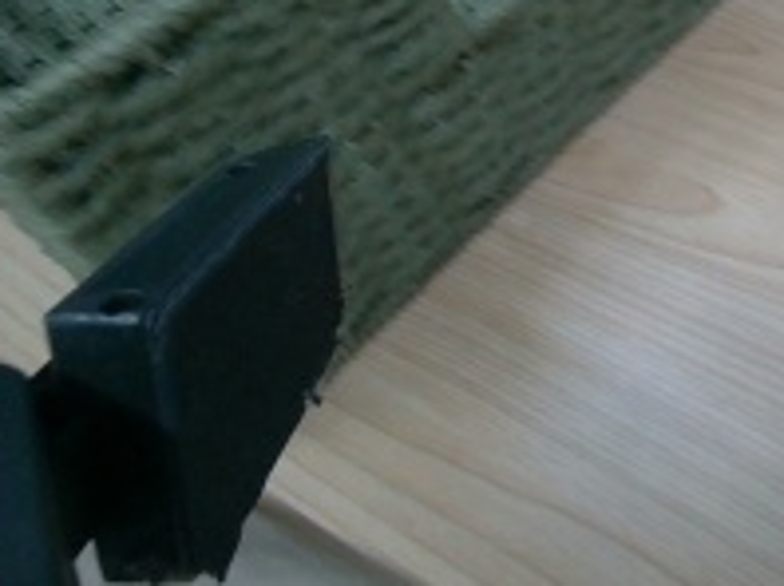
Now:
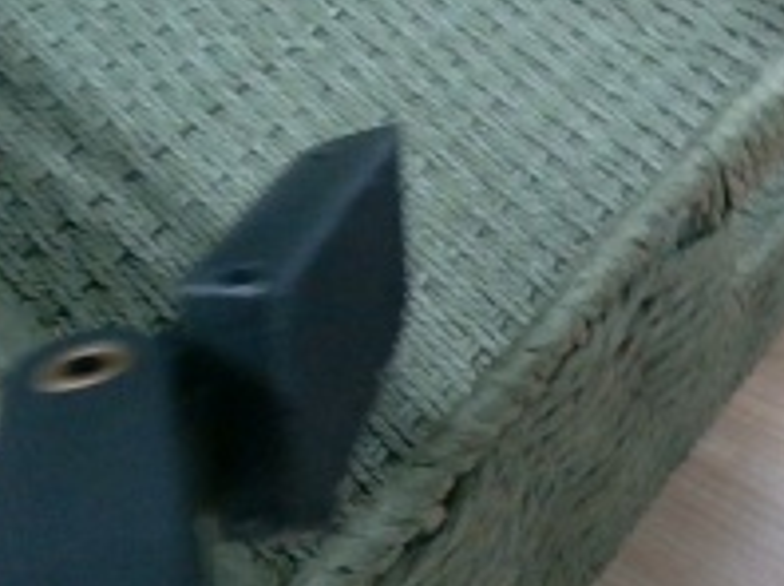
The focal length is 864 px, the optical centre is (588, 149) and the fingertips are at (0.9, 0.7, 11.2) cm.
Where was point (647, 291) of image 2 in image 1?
out of view
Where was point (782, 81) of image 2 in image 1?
out of view
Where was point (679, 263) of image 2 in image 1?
out of view
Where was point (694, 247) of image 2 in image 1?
out of view
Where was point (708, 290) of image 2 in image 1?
out of view
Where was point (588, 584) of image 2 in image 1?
[394, 309]
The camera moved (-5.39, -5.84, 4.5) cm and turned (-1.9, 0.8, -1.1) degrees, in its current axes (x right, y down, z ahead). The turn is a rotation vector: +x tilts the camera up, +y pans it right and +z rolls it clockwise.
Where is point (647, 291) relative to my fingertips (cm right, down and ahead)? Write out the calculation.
Match in image 1: out of view, so can't triangulate
Estimated depth ≈ 9.5 cm
Right of the camera = (x − centre x) × depth / focal length = (647 − 588) × 9.5 / 864 = 0.6 cm
Down from the camera = (y − centre y) × depth / focal length = (291 − 149) × 9.5 / 864 = 1.6 cm
Offset = (right, down, depth) − fingertips = (0.6, 1.6, 9.5) − (0.9, 0.7, 11.2) = (-0.3, 0.9, -1.7) cm
Would the fingertips close on that exact spot? yes
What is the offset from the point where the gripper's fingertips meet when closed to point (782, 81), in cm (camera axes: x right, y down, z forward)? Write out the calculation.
Match in image 1: out of view, so can't triangulate
Estimated depth ≈ 10.6 cm
Right of the camera = (x − centre x) × depth / focal length = (782 − 588) × 10.6 / 864 = 2.4 cm
Down from the camera = (y − centre y) × depth / focal length = (81 − 149) × 10.6 / 864 = -0.8 cm
Offset = (right, down, depth) − fingertips = (2.4, -0.8, 10.6) − (0.9, 0.7, 11.2) = (1.5, -1.5, -0.6) cm
Would the fingertips close on that exact spot? maybe
